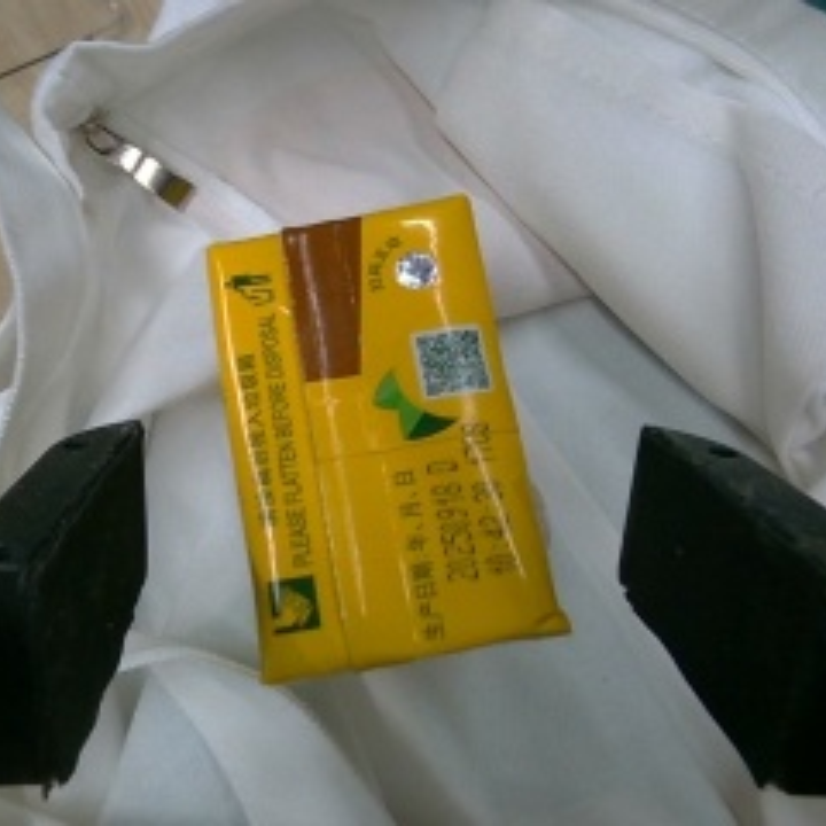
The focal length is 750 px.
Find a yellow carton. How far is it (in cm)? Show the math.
Location: (400, 576)
Edge pixels: (339, 221), (416, 655)
Apparent size = √((416 - 339)² + (655 - 221)²) = 441 px
True size ≈ 6.1 cm
Depth = focal length × true size / apparent size = 750 × 6.1 / 441 = 10.4 cm
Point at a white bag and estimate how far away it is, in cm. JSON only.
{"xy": [762, 246], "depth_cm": 17.7}
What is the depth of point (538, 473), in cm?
20.8
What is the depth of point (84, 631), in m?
0.08
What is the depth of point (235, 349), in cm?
10.6
